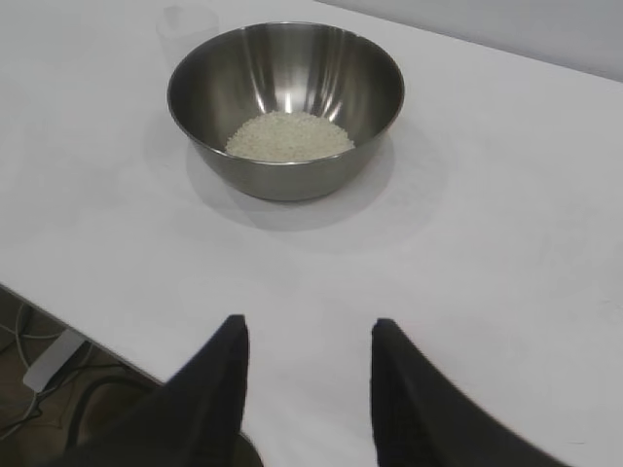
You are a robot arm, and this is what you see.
> If I'm looking through this camera, how far away is the bowl at [284, 106]?
Roughly 44.2 cm
> So how far away from us is pixel [170, 73] in this picture?
Roughly 49.2 cm
> Which one is more distant from the lens: pixel [313, 342] or the white box at [49, 363]?
The white box at [49, 363]
> Pixel [114, 254]: less than 20 cm from camera?
No
> How far off is pixel [210, 377] from whoever took this picture?
Roughly 9.0 cm
> How much distance lies between the bowl at [284, 106] and pixel [581, 298], point to point?
Roughly 27.7 cm
